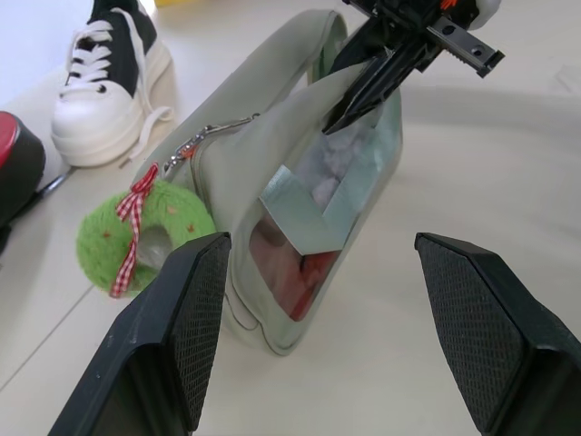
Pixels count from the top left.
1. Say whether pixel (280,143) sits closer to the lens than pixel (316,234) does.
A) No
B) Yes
B) Yes
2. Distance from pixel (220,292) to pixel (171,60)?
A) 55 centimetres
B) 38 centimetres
A) 55 centimetres
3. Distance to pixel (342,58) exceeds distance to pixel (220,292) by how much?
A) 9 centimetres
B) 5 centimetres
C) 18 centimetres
C) 18 centimetres
